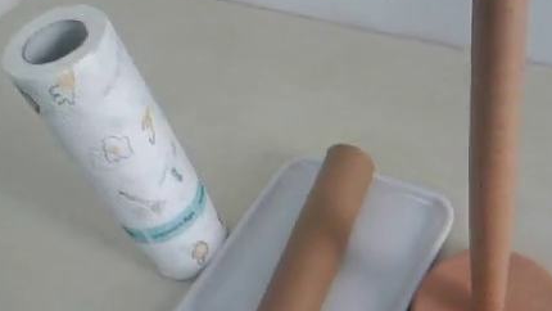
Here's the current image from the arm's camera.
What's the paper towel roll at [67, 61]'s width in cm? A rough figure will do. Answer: around 8cm
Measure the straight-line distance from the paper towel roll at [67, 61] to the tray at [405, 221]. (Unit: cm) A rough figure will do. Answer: around 32cm
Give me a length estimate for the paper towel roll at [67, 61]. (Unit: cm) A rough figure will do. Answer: around 25cm
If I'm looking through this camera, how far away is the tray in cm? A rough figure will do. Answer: around 61cm
